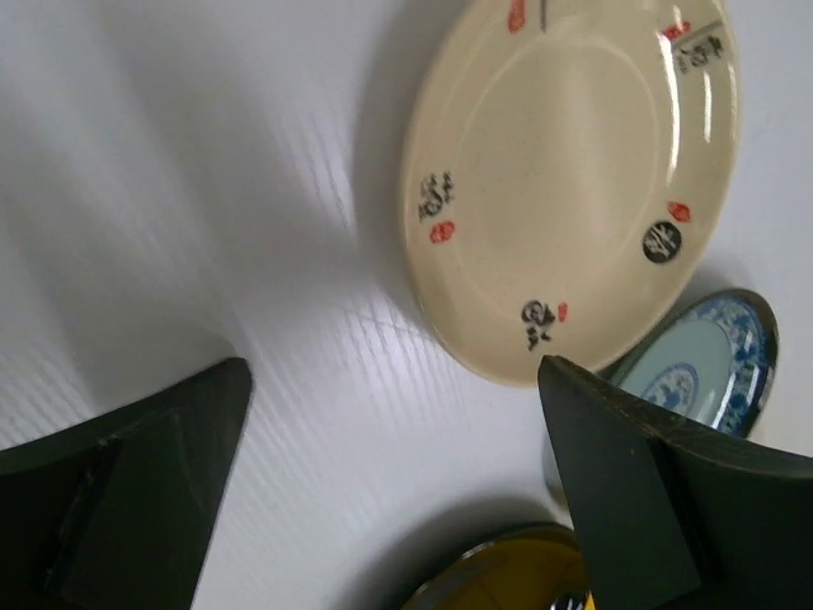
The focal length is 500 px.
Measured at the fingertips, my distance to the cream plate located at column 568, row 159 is 102 mm.
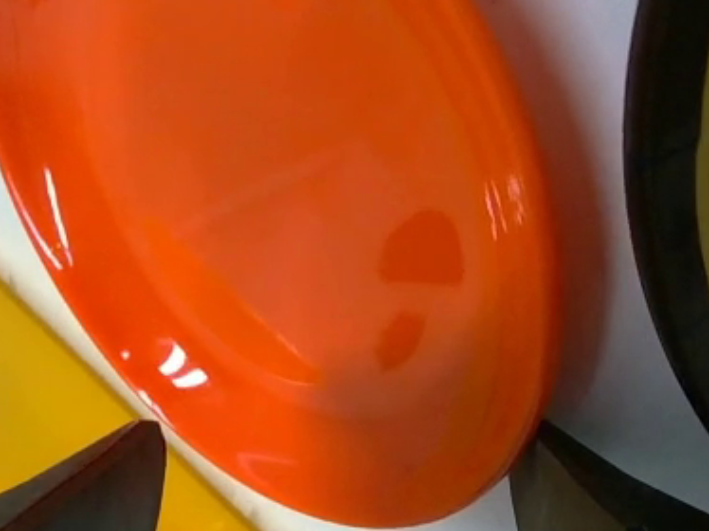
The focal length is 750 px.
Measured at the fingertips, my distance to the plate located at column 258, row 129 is 61 mm.
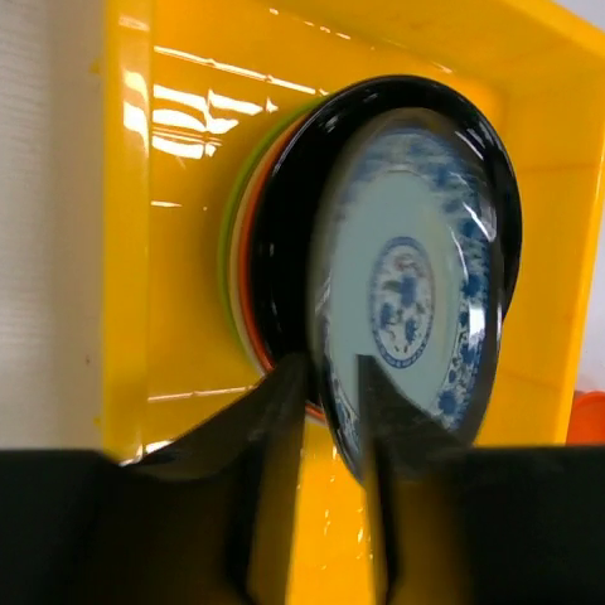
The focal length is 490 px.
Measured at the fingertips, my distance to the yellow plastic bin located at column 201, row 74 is 125 mm.
